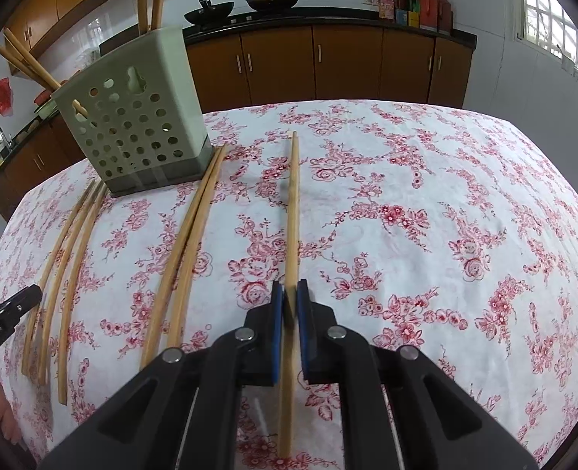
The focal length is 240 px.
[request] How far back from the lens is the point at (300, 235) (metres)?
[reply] 0.16 meters.
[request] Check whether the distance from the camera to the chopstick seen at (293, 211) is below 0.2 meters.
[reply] Yes.
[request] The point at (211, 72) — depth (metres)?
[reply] 1.01 meters.
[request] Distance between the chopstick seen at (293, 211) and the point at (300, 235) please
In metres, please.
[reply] 0.02 meters.
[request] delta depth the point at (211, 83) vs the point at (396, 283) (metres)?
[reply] 0.94 meters.
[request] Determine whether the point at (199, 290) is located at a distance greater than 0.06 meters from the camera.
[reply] Yes.
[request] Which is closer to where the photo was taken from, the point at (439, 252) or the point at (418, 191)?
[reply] The point at (439, 252).
